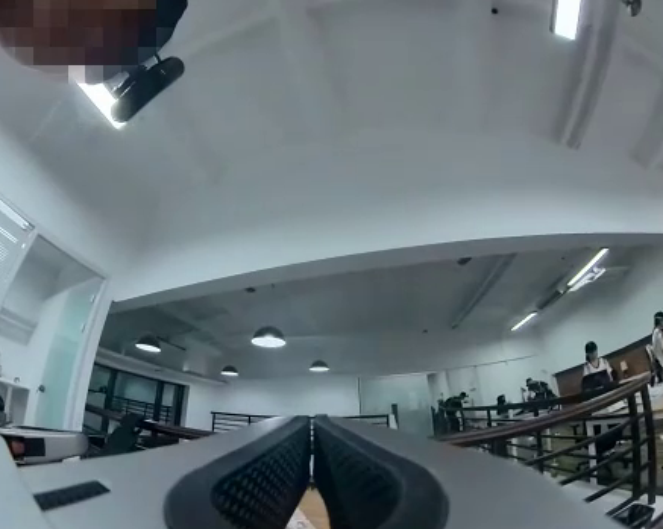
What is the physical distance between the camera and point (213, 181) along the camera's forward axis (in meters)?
2.684

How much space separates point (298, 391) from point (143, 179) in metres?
6.072

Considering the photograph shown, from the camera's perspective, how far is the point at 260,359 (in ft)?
20.562

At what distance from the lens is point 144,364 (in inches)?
158.46

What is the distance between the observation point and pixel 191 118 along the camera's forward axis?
2.121m

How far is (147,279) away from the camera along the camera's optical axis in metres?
1.975

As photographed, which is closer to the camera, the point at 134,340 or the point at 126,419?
the point at 126,419

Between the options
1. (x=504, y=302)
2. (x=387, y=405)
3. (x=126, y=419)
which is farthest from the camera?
(x=387, y=405)

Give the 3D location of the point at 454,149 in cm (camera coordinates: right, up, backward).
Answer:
(120.2, 115.7, -209.3)

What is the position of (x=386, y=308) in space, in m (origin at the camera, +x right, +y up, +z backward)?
(1.262, -0.984, -5.159)

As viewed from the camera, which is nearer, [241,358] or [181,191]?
[181,191]

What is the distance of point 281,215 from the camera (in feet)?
6.544

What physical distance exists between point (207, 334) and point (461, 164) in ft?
22.005

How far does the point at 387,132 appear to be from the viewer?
7.897ft

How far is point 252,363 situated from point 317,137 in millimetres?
6157

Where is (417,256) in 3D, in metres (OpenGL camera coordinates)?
(0.603, 0.063, -1.588)

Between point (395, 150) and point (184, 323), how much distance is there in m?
6.188

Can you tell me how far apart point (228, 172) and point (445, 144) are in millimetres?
2458

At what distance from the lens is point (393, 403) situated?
219.62 inches

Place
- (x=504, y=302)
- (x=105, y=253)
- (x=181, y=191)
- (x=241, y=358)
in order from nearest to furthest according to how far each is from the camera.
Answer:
(x=105, y=253)
(x=181, y=191)
(x=504, y=302)
(x=241, y=358)

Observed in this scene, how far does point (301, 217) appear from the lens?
192.3 cm

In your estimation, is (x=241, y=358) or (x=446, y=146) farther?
(x=241, y=358)

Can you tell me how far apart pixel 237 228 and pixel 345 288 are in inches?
112.02
